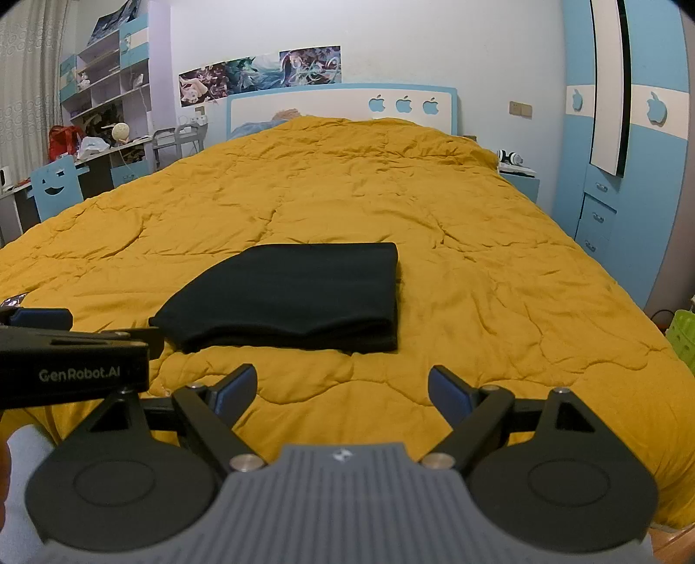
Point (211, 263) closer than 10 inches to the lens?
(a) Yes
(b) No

b

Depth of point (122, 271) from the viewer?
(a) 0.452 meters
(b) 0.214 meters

a

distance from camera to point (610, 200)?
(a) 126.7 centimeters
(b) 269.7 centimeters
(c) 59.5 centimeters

a

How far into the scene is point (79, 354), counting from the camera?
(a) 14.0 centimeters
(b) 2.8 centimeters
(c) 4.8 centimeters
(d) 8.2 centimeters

d

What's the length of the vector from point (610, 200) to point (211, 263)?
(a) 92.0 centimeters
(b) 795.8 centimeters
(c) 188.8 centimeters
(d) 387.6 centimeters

c

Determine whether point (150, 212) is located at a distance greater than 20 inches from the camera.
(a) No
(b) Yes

b

